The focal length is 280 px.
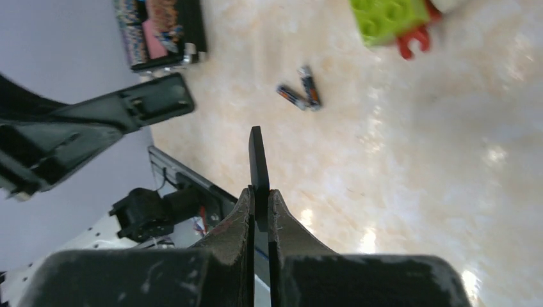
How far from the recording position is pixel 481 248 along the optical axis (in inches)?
7.50

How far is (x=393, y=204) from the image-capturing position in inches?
9.25

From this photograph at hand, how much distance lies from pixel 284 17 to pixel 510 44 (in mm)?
184

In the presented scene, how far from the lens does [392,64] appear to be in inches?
8.01

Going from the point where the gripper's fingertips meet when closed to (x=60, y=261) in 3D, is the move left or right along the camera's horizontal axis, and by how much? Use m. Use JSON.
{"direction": "left", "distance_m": 0.021}

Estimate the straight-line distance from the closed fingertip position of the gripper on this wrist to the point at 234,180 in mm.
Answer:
301

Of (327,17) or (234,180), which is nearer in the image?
(327,17)

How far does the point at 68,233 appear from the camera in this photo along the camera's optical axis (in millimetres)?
704

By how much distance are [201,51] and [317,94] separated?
0.21 meters

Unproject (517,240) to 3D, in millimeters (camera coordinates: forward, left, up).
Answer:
(173, -156, -54)

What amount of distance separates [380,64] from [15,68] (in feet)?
2.38

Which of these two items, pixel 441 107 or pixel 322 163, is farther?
pixel 322 163

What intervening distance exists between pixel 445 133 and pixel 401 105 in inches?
1.41

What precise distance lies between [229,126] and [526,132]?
330 millimetres

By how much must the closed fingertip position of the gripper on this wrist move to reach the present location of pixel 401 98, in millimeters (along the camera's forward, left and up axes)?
(57, -101, 63)

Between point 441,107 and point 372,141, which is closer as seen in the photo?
point 441,107

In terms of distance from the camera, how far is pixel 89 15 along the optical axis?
632 millimetres

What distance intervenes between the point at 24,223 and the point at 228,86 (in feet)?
2.08

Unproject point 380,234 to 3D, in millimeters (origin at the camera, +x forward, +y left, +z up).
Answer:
(254, -100, -73)

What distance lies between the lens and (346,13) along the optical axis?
0.723ft

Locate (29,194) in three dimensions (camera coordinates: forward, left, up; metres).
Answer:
(0.236, 0.209, -0.034)

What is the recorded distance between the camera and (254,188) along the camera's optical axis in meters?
0.14

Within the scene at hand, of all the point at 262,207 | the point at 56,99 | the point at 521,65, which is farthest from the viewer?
the point at 56,99

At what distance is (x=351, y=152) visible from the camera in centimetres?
25.4

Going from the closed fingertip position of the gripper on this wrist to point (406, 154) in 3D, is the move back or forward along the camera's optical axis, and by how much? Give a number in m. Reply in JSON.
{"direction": "forward", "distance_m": 0.065}

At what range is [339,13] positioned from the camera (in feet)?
0.74

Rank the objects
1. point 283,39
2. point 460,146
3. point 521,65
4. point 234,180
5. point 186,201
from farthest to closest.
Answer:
point 186,201, point 234,180, point 283,39, point 460,146, point 521,65
